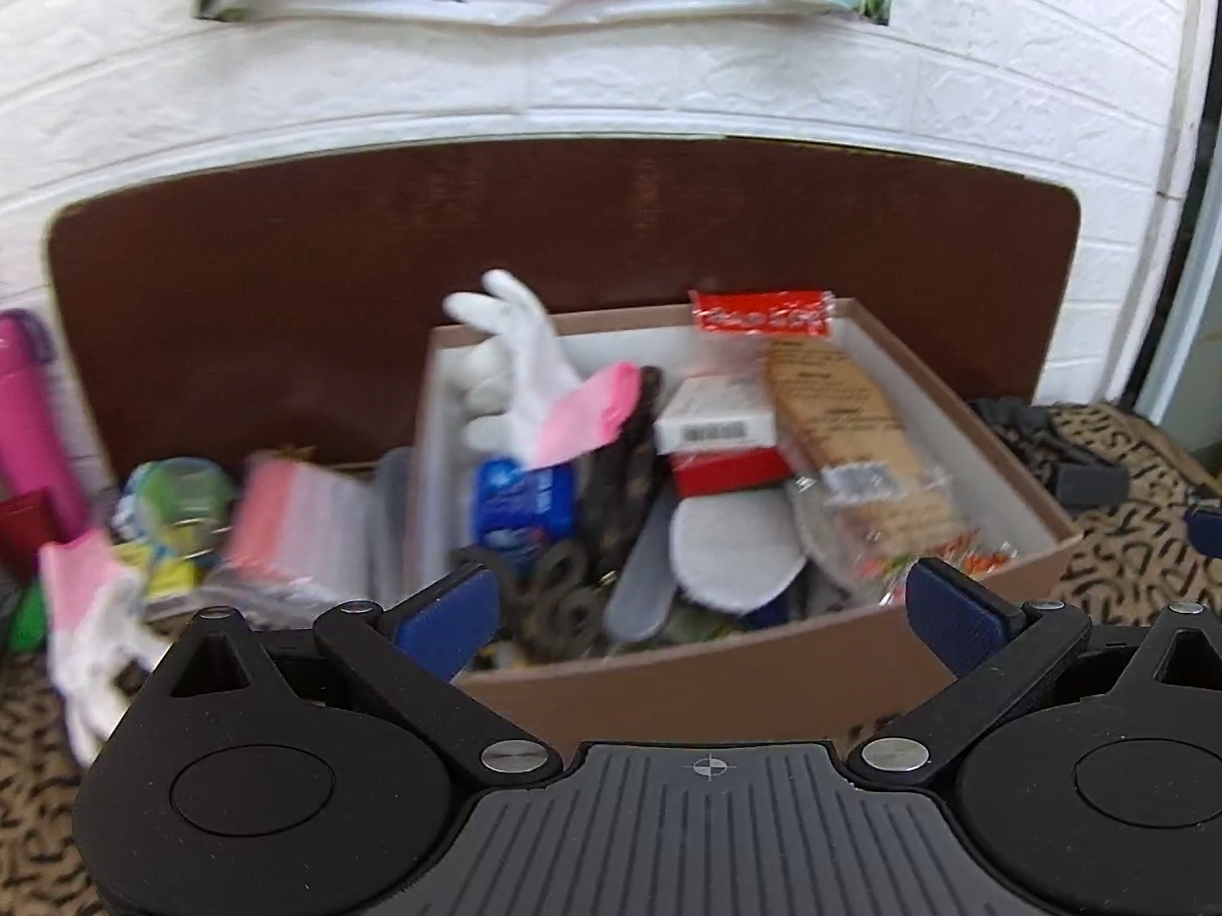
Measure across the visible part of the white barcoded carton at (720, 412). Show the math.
True span ≈ 6.5 cm
Edge pixels: (659, 417), (771, 409)
Span in the image = √((771 - 659)² + (417 - 409)²) = 112 px
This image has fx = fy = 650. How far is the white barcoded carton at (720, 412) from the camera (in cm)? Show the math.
Depth = focal length × true span / span in the image = 650 × 6.5 / 112 = 37.7 cm
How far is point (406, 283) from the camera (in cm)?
37.9
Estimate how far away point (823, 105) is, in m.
0.44
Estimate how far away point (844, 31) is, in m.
0.41
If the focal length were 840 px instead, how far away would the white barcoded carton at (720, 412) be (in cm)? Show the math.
Depth = focal length × true span / span in the image = 840 × 6.5 / 112 = 48.8 cm
